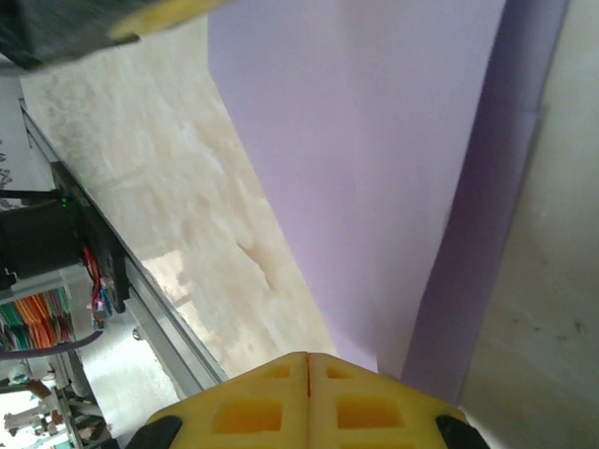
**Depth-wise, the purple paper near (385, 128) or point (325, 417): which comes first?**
Point (325, 417) is closest.

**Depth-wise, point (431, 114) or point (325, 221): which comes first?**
Point (431, 114) is closest.

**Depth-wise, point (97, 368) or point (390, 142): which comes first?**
Point (390, 142) is closest.

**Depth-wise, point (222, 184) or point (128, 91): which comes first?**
Point (222, 184) is closest.

